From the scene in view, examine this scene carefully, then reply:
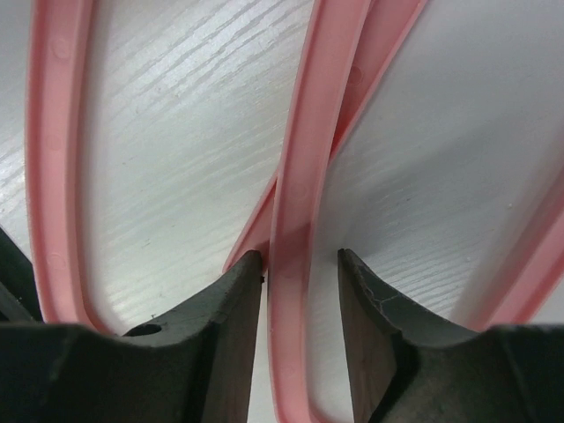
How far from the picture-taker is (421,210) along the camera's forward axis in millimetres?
137

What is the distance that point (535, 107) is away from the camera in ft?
0.394

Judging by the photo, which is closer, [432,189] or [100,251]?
[432,189]

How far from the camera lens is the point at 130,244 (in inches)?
6.24

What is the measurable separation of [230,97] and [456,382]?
114 mm

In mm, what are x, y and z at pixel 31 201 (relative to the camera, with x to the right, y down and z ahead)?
(-94, -4, 147)

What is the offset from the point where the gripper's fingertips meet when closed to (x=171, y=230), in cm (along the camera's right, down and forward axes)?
(-5.1, -1.0, 0.5)

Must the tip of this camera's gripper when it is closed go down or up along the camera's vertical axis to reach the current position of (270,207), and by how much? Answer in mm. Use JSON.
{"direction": "up", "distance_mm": 19}

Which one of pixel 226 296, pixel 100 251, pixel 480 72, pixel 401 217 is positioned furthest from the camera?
pixel 100 251

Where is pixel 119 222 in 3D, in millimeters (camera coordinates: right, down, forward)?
(-65, 4, 155)

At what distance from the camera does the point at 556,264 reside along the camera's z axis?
134 mm

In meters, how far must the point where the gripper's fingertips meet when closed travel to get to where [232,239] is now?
0.027

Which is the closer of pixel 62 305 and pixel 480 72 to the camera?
pixel 480 72

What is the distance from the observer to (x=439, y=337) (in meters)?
0.067

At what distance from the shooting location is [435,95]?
0.404 ft

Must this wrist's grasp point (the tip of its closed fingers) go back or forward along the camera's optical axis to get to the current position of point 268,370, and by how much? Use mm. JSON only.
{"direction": "forward", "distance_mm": 23}

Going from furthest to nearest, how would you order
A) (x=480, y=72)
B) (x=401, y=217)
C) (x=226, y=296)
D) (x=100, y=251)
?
(x=100, y=251) → (x=401, y=217) → (x=480, y=72) → (x=226, y=296)

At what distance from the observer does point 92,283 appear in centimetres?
16.7

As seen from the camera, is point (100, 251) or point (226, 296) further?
point (100, 251)

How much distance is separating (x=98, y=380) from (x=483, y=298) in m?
0.146

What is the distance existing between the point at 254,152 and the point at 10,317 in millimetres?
145

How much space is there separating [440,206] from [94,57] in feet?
0.432

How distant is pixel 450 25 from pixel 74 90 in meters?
0.127

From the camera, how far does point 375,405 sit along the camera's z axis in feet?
0.235

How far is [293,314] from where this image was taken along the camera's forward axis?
14.9cm

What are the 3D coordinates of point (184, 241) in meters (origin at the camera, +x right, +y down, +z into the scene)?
(-0.039, 0.012, 0.155)

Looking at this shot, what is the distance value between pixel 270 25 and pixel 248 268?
0.256 ft
